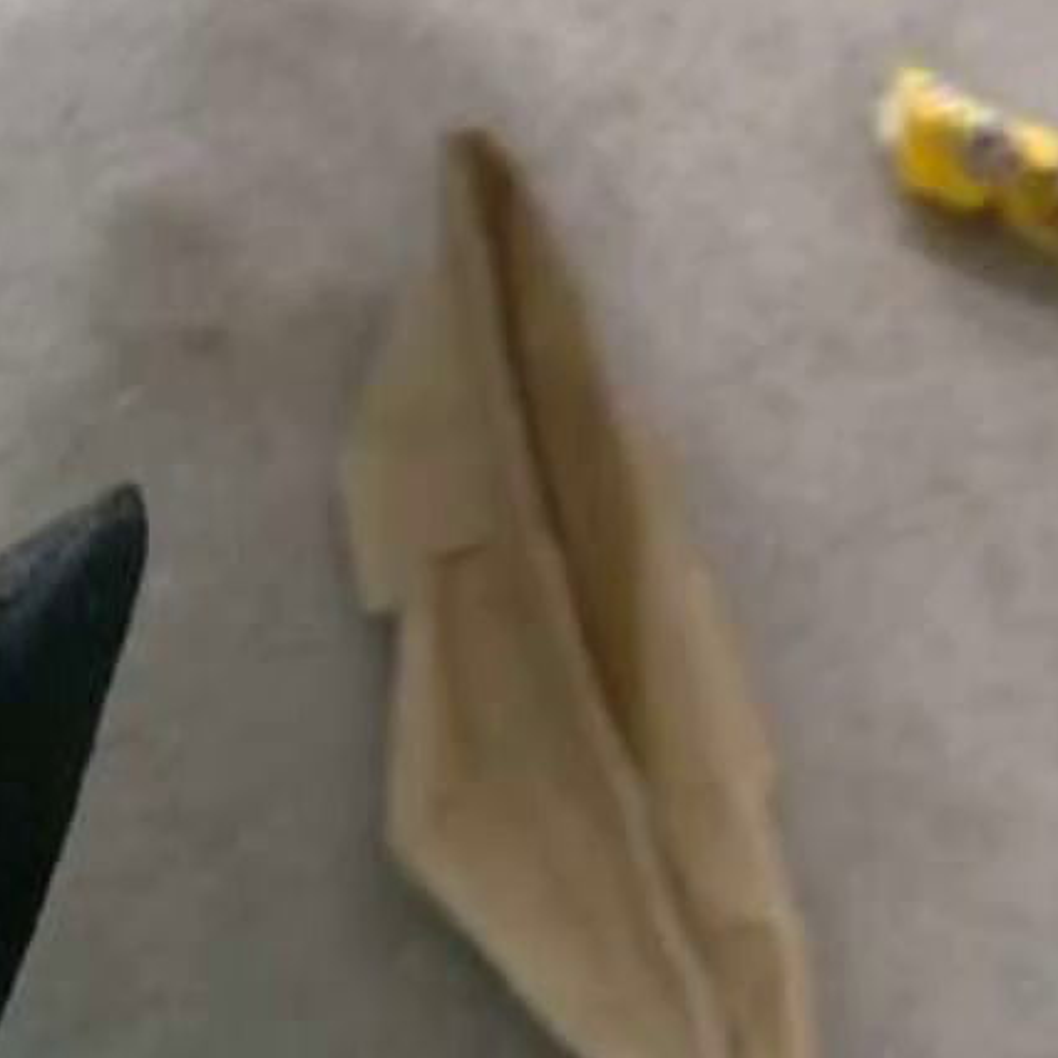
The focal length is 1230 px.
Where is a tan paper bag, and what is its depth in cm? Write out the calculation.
Position in the image: (577, 686)
Opposite edges: (391, 687), (731, 625)
Span in the image = √((731 − 391)² + (687 − 625)²) = 346 px
Real span ≈ 8.6 cm
Depth = focal length × real span / span in the image = 1230 × 8.6 / 346 = 30.6 cm
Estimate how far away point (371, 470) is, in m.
0.334
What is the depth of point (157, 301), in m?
0.351
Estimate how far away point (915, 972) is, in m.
0.285
